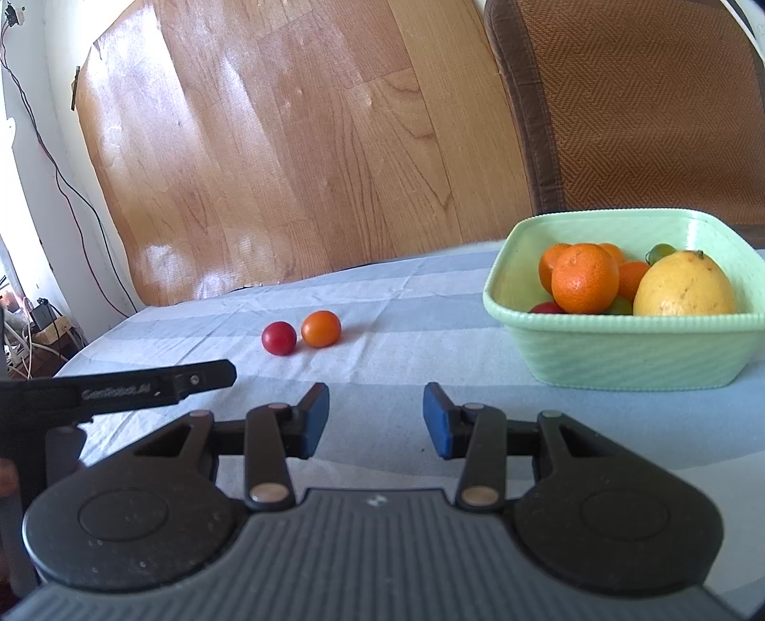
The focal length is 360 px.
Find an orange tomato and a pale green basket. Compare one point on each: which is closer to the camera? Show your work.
Orange tomato: pixel (320, 330), depth ≈ 27.4 cm
Pale green basket: pixel (604, 352), depth ≈ 13.2 cm
Depths: 13.2 < 27.4
Closer to the camera: pale green basket
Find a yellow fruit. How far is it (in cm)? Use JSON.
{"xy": [678, 292], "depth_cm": 11.7}
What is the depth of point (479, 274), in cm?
33.0
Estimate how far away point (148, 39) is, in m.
0.366
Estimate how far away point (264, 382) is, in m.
0.256
